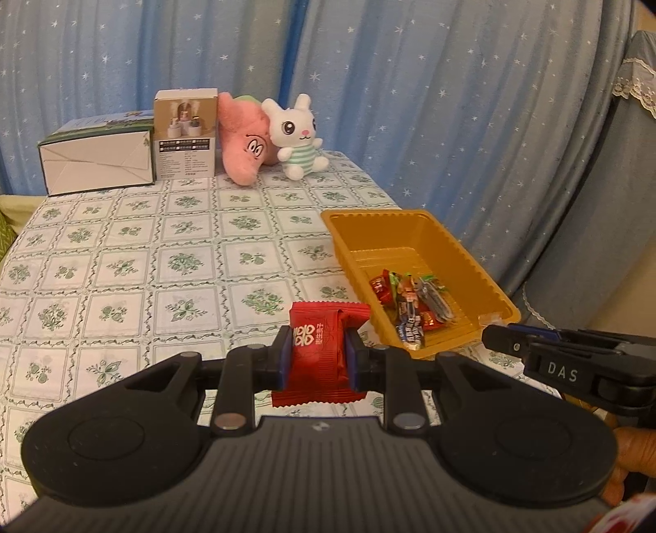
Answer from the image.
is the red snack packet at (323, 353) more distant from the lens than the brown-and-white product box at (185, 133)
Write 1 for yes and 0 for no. 0
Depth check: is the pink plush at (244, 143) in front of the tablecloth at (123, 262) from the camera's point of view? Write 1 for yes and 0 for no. 0
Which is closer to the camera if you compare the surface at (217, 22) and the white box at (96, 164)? The white box at (96, 164) is the nearer one.
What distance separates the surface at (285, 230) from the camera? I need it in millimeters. Maybe 513mm.
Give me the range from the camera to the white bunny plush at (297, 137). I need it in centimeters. The white bunny plush at (297, 137) sits about 61.4cm away.
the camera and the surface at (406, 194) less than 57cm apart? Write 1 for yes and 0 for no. 0
